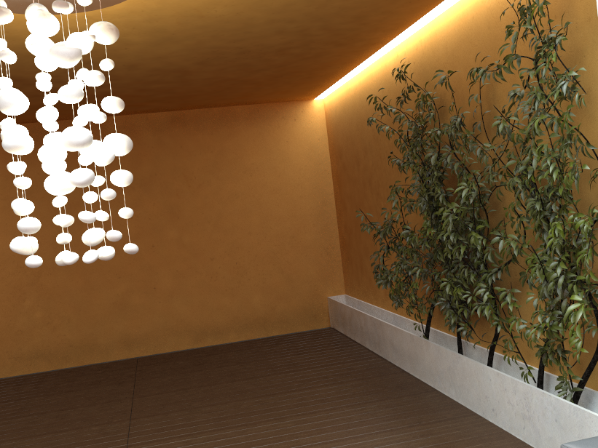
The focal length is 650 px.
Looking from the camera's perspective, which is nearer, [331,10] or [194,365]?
[331,10]

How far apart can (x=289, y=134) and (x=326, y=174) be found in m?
0.71

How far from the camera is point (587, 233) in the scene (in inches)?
125

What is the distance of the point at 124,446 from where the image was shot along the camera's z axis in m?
4.77

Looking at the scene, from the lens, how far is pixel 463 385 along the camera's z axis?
191 inches

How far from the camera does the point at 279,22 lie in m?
4.75

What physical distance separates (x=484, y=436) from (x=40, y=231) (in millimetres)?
5706

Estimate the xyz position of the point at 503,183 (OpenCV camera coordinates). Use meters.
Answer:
(1.28, -0.25, 4.08)

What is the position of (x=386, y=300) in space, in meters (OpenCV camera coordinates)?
(0.95, 0.83, 7.03)

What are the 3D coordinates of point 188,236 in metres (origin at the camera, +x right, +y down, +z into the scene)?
(-1.40, 0.16, 8.11)

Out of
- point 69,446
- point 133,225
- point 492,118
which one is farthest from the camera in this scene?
point 133,225

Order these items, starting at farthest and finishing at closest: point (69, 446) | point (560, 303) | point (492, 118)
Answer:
point (69, 446) > point (492, 118) > point (560, 303)

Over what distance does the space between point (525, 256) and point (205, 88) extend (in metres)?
3.94

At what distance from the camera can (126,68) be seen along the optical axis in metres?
5.55

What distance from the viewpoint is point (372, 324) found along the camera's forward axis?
6.79 meters

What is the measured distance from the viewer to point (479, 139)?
4.69 m

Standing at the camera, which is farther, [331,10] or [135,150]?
[135,150]

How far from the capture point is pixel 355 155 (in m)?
7.49

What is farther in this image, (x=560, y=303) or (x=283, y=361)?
(x=283, y=361)

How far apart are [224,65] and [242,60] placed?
0.75 ft

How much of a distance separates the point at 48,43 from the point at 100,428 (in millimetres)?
3236

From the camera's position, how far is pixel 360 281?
25.7 ft

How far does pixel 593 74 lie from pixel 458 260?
5.19 ft
